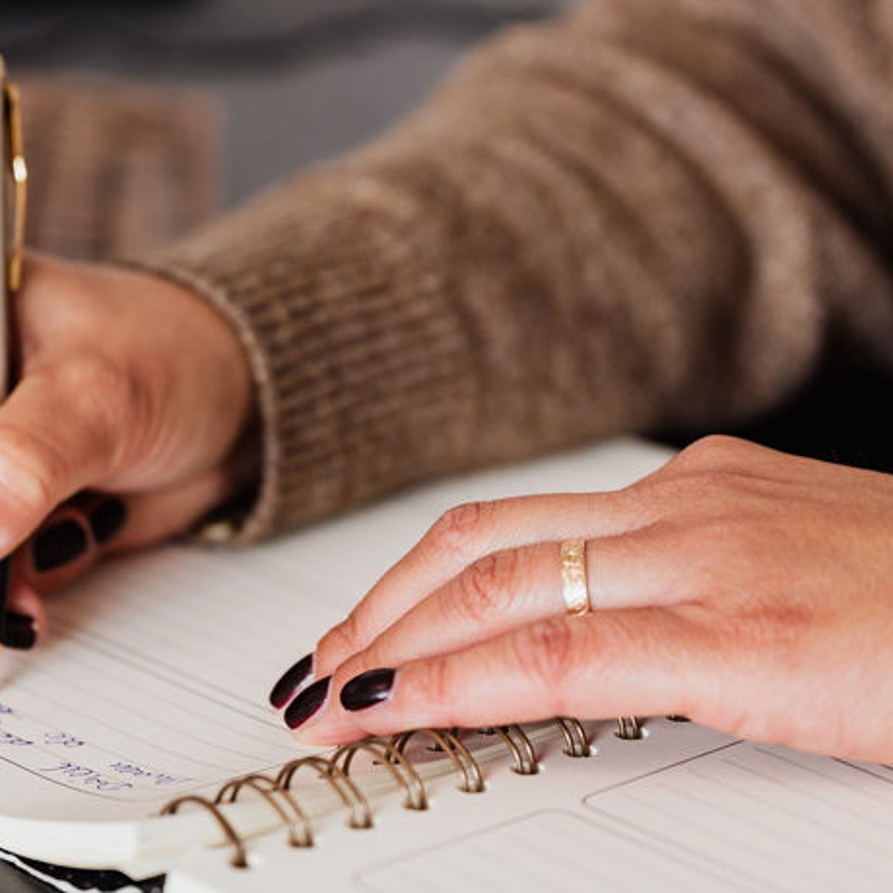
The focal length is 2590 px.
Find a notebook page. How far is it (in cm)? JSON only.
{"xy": [65, 699], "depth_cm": 45.5}
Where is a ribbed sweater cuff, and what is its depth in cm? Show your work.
Position in the image: (332, 346)
Edge pixels: (278, 195), (383, 490)
Size in the image = sqrt((383 - 278)^2 + (490 - 195)^2) = 313 px
True size: about 6.7 cm
Depth = focal length * true size / size in the image = 2590 * 6.7 / 313 = 55.4 cm
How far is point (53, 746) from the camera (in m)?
0.436
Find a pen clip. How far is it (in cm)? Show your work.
Position in the image: (16, 181)
Edge pixels: (12, 82), (18, 290)
Size in the image = sqrt((18 - 12)^2 + (290 - 82)^2) = 208 px
True size: about 3.9 cm
Depth = focal length * true size / size in the image = 2590 * 3.9 / 208 = 48.6 cm
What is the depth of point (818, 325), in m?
0.632
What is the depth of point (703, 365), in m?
0.624
